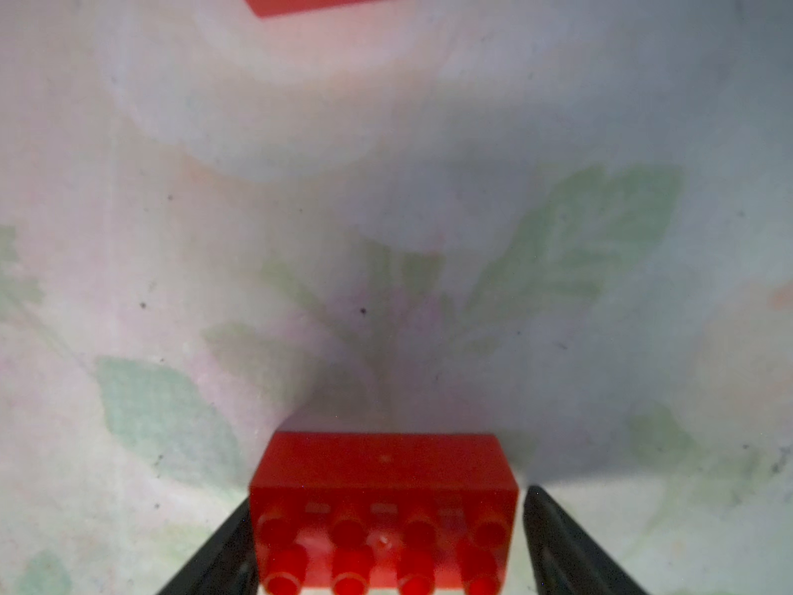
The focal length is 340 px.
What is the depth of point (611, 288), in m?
0.085
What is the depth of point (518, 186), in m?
0.078
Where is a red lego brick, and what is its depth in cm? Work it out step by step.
Pixel: (374, 510)
Endpoints: (251, 515), (514, 515)
Span in the image = 514 - 251 = 263 px
Physical span ~ 6.0 cm
Distance = focal length * physical span / span in the image = 340 * 6.0 / 263 = 7.8 cm
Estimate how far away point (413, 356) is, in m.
0.090
